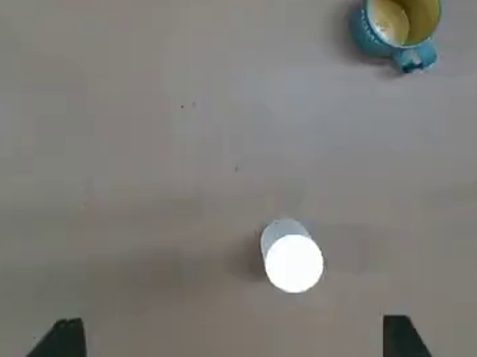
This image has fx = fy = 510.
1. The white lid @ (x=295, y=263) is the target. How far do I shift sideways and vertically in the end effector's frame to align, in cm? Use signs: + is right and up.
(3.5, -10.1)
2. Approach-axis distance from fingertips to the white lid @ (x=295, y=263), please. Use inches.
12.8
